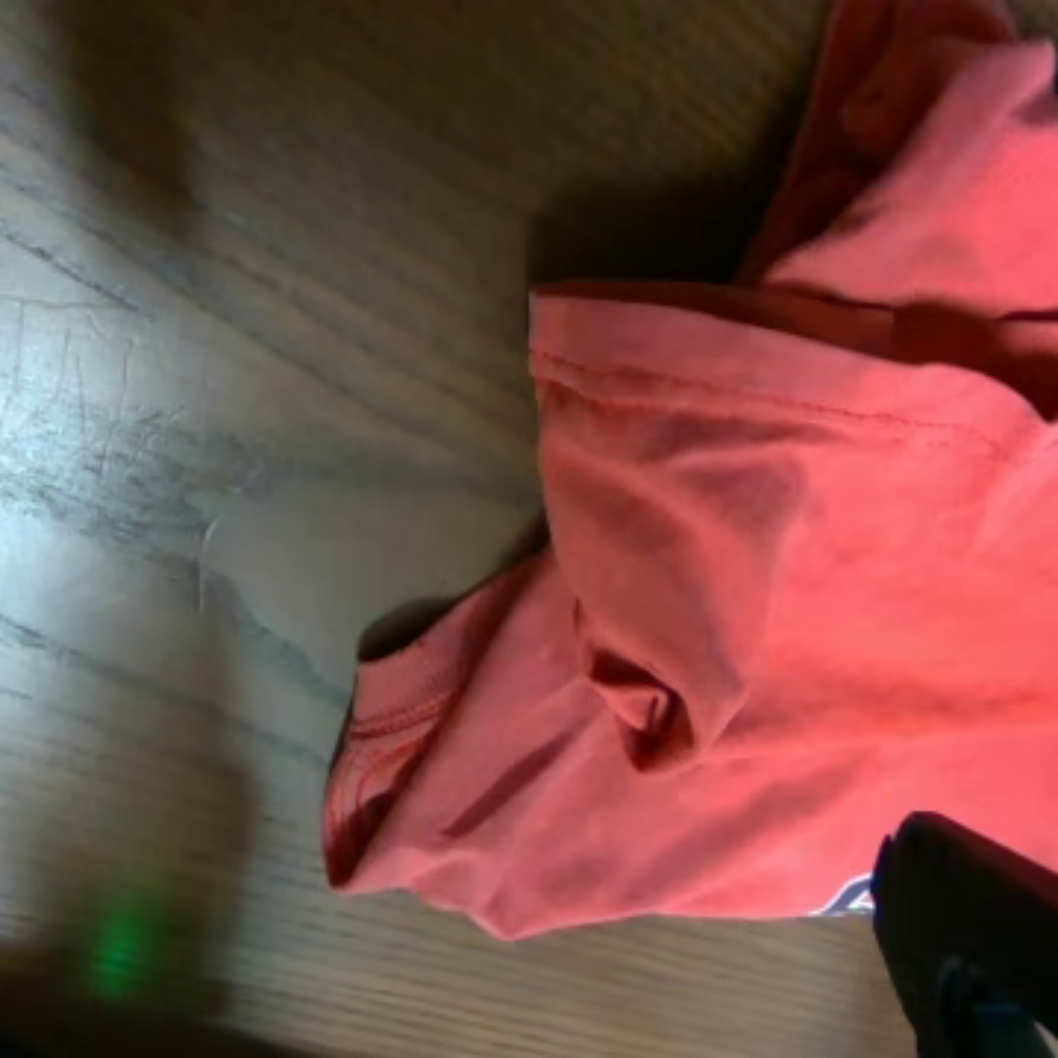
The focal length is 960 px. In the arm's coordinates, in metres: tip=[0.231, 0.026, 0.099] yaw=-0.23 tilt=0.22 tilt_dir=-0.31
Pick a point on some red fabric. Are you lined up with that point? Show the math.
Red fabric: pixel (953, 465)
Where the gripper would land: (300, 450)
Error right in the picture ≈ 0.132 m
Error up in the picture ≈ -0.003 m
Picture right, in the arm's axes = (cos(yaw), sin(yaw)) = (cos(-0.23), sin(-0.23)) = (0.974, -0.228)
Picture up, in the arm's axes = (-sin(yaw), cos(yaw)) = (0.228, 0.974)
Move = error right · picture right + error up · picture up = 0.132 · (0.974, -0.228) + (-0.003) · (0.228, 0.974) = (0.128, -0.033) m
Goal = tip + move = (0.231, 0.026) + (0.128, -0.033) = (0.359, -0.007) m
Length of the move = √(0.128² + (-0.033)²) = 0.132 m
Lined up (within 0.02 m)? 0.132 ≥ 0.02, so no
